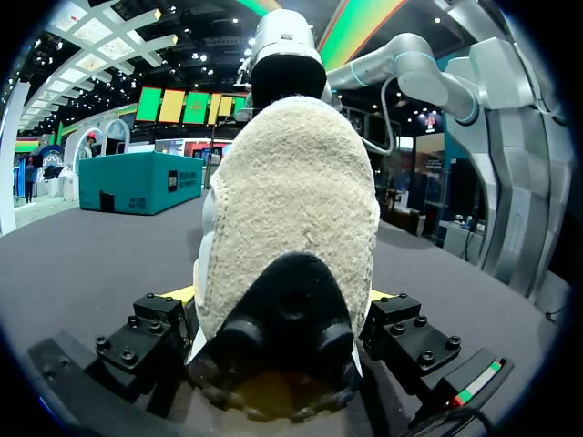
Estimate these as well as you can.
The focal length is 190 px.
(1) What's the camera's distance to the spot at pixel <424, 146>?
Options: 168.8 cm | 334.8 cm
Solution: 334.8 cm
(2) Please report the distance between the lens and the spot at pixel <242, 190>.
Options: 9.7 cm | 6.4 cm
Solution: 6.4 cm
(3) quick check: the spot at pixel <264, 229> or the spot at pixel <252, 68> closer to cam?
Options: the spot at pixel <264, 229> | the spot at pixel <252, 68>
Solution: the spot at pixel <264, 229>
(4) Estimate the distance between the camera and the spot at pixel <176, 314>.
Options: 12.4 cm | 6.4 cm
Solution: 6.4 cm
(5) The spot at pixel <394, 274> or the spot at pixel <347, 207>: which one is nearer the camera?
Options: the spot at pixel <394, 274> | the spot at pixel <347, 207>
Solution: the spot at pixel <347, 207>
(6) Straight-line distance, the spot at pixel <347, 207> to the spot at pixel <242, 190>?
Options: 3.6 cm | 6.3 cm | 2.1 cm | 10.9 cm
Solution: 3.6 cm
